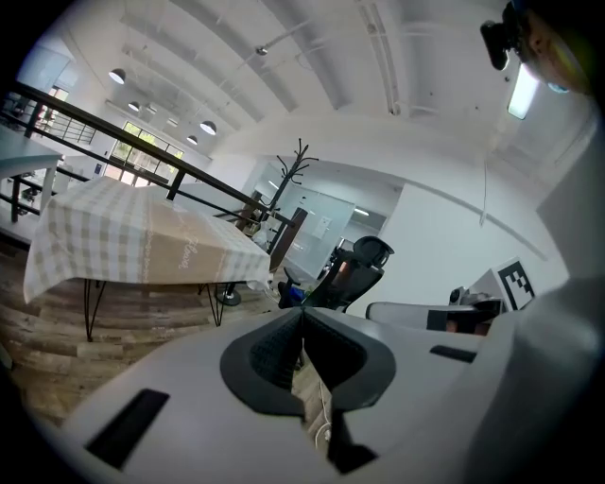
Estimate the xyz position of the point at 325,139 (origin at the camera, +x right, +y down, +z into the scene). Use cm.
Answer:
(43.5, -178.3, 222.4)

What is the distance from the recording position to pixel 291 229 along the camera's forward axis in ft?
7.257

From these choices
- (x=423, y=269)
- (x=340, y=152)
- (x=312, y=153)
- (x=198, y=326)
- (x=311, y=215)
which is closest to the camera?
(x=198, y=326)

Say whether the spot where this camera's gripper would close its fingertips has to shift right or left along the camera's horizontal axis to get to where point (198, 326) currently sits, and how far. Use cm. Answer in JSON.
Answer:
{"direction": "left", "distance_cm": 74.7}

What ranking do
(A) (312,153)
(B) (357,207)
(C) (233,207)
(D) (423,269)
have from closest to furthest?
(D) (423,269) → (A) (312,153) → (C) (233,207) → (B) (357,207)

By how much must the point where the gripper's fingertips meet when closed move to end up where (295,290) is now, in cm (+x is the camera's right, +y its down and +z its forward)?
(-5.6, 37.8, 106.5)

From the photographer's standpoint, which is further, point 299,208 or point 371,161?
point 299,208

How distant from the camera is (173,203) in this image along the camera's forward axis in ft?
2.340

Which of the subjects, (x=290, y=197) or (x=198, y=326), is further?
(x=290, y=197)

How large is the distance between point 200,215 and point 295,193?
13.824 feet

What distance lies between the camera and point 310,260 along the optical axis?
162.20 inches

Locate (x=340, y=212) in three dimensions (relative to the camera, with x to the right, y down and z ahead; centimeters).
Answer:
(111.8, -78.1, 392.8)

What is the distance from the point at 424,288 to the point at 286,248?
189.1 cm

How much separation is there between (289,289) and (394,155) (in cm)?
209.0

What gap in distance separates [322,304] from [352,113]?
311.7cm

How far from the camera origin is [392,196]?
321.5cm

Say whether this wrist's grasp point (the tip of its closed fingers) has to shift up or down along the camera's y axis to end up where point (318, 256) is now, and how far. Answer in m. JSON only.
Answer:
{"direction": "down", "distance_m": 0.424}

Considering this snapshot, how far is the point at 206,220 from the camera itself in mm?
808

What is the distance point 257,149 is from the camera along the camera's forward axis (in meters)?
3.282

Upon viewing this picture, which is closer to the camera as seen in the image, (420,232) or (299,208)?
(420,232)

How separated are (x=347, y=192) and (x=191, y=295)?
402.9 centimetres

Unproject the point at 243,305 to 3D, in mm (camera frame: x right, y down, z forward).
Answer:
(-597, 686, 1355)

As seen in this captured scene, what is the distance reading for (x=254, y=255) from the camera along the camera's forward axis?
2.450 feet

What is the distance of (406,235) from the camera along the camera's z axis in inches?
54.48

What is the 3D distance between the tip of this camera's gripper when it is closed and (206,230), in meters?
0.744

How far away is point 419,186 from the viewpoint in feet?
4.543

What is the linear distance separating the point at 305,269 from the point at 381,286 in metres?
2.847
